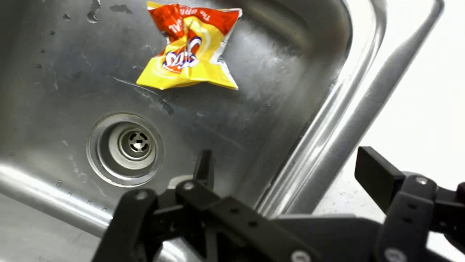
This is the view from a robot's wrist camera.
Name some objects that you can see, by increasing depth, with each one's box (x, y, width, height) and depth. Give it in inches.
yellow red chip bag: [136, 2, 106, 88]; 12.1 in
stainless steel sink: [0, 0, 443, 262]; 15.6 in

